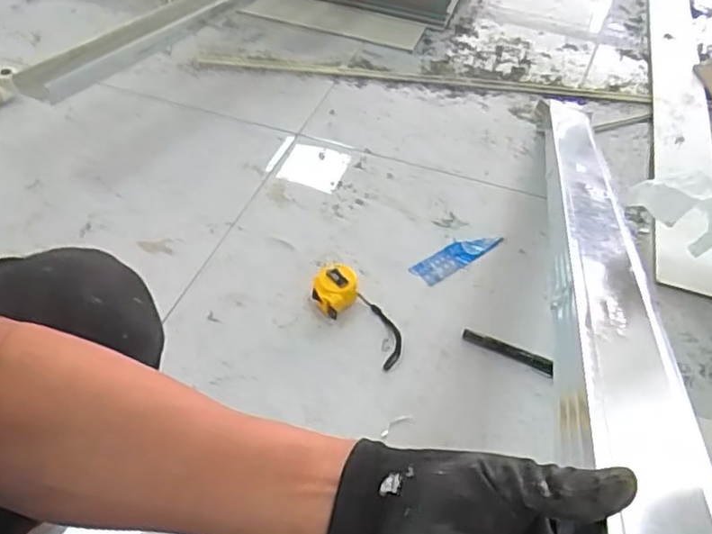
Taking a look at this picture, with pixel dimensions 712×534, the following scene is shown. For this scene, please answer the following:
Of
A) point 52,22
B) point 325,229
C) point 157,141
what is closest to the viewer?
point 325,229

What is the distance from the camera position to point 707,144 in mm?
1109

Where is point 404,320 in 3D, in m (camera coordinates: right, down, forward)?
(0.069, 0.074, 0.870)

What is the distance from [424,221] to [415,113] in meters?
0.301

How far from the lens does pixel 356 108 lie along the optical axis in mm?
1203

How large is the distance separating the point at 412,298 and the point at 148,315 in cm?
52.7

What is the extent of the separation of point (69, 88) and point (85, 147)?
0.178m

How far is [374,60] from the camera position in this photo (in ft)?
4.562

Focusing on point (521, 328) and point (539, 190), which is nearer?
point (521, 328)

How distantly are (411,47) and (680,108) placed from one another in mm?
564

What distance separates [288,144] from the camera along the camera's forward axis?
1.113 meters

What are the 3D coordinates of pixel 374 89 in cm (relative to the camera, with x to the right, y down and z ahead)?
(3.8, -36.3, 125.3)

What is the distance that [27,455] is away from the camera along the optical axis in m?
0.294

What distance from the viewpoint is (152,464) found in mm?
305

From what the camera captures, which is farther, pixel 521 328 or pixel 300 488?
pixel 521 328

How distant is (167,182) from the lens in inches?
39.75

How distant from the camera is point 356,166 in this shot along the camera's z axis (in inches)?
43.59

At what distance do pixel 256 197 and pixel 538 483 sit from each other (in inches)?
31.23

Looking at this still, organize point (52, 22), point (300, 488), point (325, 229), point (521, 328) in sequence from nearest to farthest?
point (300, 488), point (521, 328), point (325, 229), point (52, 22)

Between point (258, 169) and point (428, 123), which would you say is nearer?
point (258, 169)

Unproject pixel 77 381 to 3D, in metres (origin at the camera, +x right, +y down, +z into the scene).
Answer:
(-0.138, 0.057, 0.313)

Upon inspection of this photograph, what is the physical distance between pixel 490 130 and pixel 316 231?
0.440 metres

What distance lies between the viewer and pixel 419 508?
0.976 ft
